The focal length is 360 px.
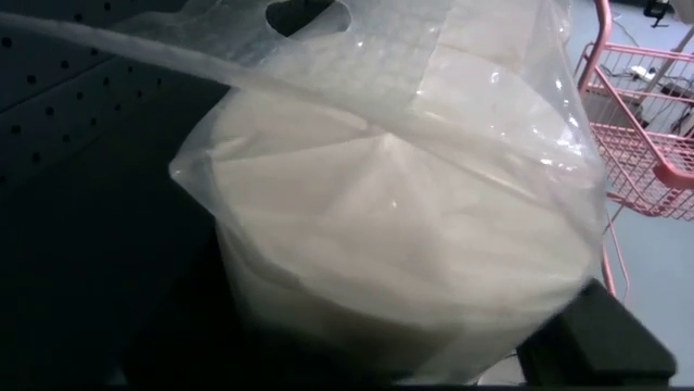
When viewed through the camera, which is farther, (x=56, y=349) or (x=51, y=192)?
(x=51, y=192)

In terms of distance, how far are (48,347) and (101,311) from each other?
27mm

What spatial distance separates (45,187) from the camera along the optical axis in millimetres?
257

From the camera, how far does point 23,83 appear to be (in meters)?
0.24

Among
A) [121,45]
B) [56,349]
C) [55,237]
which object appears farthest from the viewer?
[121,45]

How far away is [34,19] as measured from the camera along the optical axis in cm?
23.2

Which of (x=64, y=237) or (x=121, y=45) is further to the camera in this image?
(x=121, y=45)

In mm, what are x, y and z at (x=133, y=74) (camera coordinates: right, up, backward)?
(-182, 114, -308)

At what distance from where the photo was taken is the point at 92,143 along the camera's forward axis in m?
0.29

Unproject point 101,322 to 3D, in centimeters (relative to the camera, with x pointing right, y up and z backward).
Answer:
(-13.6, -6.5, -20.0)

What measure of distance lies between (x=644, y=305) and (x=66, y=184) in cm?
166.1

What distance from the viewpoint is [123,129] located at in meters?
0.30

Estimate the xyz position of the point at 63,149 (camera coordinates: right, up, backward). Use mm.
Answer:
(-216, 44, -274)

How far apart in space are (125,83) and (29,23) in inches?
2.98

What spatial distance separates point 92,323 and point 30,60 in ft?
0.59

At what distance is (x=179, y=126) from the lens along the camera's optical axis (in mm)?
311

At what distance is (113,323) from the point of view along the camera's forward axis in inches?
7.87

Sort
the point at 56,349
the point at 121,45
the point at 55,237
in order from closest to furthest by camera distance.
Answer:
the point at 56,349 → the point at 55,237 → the point at 121,45

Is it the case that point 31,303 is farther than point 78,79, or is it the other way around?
point 78,79

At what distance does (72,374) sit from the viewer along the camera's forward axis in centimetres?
18.2

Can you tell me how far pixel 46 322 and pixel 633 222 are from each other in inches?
75.26

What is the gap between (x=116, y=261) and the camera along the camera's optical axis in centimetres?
22.5

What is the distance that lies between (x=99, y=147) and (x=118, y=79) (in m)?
0.06
